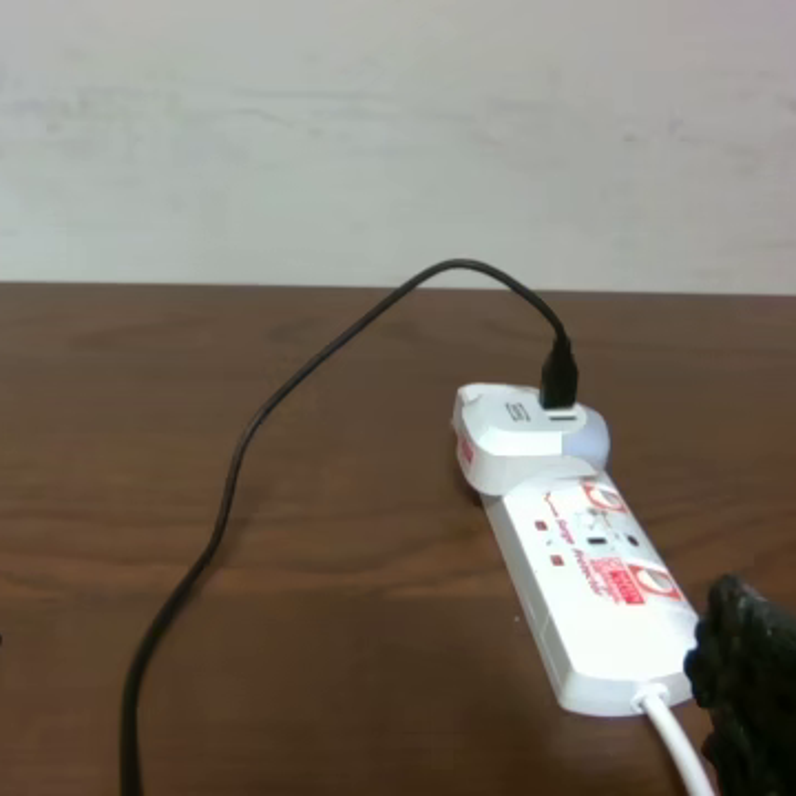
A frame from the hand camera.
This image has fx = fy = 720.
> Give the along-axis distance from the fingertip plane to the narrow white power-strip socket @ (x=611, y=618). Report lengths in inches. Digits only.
5.8
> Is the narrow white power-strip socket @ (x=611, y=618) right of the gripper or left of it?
right
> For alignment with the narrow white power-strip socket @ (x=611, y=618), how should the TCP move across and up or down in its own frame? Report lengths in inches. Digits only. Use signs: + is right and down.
(4.4, 4.9)
